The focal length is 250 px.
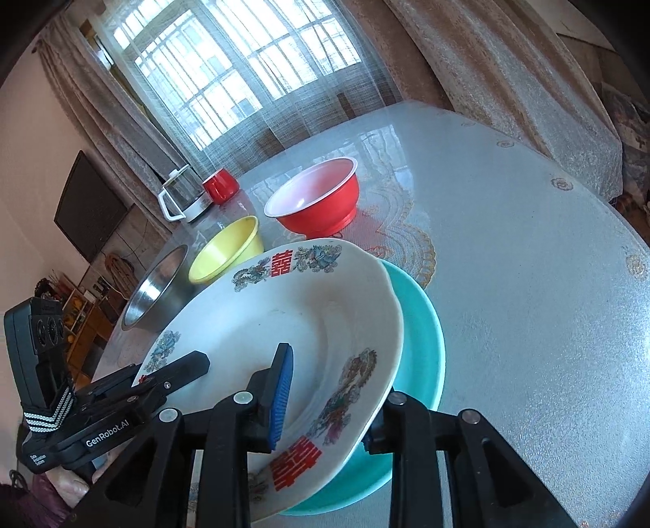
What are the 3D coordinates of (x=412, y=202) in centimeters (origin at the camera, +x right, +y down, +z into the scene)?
(9.7, -8.5, 23.8)

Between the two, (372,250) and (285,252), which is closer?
(285,252)

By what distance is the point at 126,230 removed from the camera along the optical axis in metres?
1.39

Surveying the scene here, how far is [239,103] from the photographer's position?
3.119ft

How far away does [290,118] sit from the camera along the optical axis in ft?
2.92

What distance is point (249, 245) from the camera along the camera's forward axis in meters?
0.27

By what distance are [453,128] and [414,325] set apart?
0.38 m

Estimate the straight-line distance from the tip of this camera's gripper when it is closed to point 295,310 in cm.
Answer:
4.9

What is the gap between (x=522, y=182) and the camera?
173 mm

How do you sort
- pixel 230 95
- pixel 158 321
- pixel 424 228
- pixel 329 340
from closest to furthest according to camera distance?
1. pixel 329 340
2. pixel 424 228
3. pixel 158 321
4. pixel 230 95

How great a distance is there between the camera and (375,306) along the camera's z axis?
0.11 metres

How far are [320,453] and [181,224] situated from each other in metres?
0.96

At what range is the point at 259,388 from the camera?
8.8 centimetres

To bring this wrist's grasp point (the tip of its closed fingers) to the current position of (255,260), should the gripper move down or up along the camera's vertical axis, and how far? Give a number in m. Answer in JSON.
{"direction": "up", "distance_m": 0.055}

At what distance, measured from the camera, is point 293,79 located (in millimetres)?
779

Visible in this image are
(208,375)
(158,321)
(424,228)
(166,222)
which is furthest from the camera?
(166,222)

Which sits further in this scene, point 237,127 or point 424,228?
point 237,127

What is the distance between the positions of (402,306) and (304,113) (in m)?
1.01

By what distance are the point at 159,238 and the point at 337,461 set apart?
70.82 inches

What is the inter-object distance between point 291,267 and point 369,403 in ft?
0.40

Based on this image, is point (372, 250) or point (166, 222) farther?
point (166, 222)

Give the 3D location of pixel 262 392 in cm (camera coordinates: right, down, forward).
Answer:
(-2.1, 4.0, 8.5)

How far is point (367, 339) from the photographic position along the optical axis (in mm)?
105

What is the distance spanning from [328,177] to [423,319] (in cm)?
21.8

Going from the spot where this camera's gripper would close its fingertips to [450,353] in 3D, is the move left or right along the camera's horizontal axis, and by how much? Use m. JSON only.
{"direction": "right", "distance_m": 0.076}

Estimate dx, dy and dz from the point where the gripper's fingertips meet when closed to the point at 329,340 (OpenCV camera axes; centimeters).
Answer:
(0.5, -0.4, 1.0)

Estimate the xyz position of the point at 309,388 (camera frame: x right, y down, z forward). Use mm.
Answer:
(-5, 59, 131)
